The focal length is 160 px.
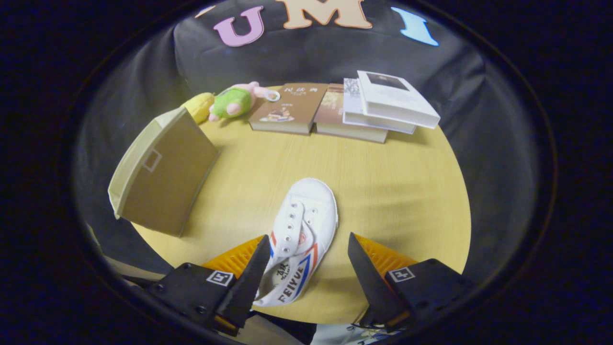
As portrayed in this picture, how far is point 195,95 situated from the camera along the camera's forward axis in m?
0.71

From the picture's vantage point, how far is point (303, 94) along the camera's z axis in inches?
16.87

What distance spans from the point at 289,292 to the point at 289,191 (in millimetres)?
177

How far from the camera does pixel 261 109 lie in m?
0.40

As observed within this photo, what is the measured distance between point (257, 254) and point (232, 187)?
0.25 metres

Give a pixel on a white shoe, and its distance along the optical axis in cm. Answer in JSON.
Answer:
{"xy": [299, 234], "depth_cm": 20.8}

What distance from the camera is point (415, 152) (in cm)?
30.3

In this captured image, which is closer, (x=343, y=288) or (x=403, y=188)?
(x=343, y=288)

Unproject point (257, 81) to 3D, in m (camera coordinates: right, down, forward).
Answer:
(-0.285, -0.597, 0.658)

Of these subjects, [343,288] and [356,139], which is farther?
[356,139]

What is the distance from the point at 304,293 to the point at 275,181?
250 millimetres

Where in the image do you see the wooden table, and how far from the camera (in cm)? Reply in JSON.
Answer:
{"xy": [383, 191], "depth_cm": 27.1}

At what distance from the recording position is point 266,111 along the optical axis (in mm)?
386

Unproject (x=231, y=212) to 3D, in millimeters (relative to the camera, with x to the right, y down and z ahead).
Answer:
(-159, 78, 281)

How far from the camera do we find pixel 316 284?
0.20 m

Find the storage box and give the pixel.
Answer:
(163, 177)

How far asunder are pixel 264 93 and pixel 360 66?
0.45 metres

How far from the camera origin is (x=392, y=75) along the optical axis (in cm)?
46.1

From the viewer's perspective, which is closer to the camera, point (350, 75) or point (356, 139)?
point (356, 139)

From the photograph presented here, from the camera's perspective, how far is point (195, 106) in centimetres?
43.0
